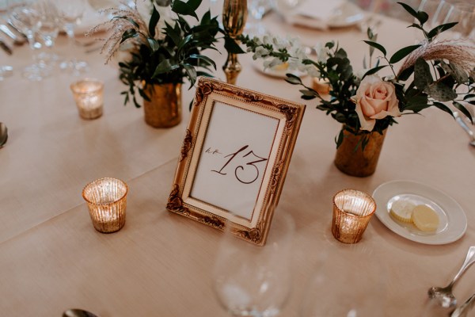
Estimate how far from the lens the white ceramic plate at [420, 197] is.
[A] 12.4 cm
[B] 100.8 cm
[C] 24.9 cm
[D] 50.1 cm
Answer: [B]
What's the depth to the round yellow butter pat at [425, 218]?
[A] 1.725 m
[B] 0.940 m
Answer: [B]
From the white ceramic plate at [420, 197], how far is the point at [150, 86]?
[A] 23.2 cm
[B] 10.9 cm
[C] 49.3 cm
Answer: [C]
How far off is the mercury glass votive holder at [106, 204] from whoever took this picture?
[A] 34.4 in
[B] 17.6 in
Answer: [A]
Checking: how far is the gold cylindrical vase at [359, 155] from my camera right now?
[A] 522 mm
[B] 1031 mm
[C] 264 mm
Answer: [B]
